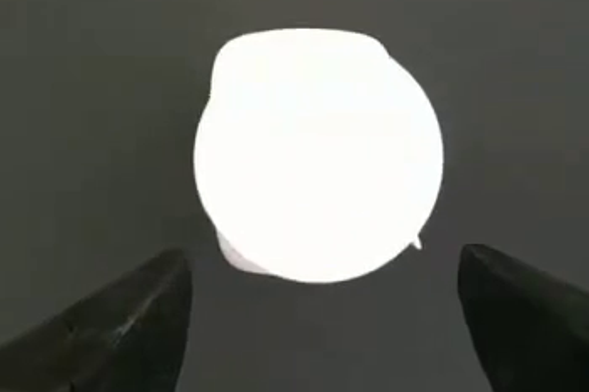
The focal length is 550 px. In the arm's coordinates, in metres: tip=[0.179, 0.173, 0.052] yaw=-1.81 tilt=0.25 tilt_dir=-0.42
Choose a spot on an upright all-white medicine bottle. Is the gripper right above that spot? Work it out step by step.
Upright all-white medicine bottle: at (318, 155)
Going straight down, the gripper lands at: (324, 265)
Offset right in the image ≈ -0.004 m
Offset up in the image ≈ 0.024 m
Image right, in the arm's axes = (cos(yaw), sin(yaw)) = (cos(-1.81), sin(-1.81)) = (-0.237, -0.972)
Image up, in the arm's axes = (-sin(yaw), cos(yaw)) = (0.972, -0.237)
Move = offset right × image right + offset up × image up = -0.004 × (-0.237, -0.972) + 0.024 × (0.972, -0.237) = (0.024, -0.002) m
Target = tip + move = (0.179, 0.173) + (0.024, -0.002) = (0.203, 0.171) m
Length of the move = √(0.024² + (-0.002)²) = 0.024 m
Lined up (within 0.02 m)? 0.024 ≥ 0.02, so no
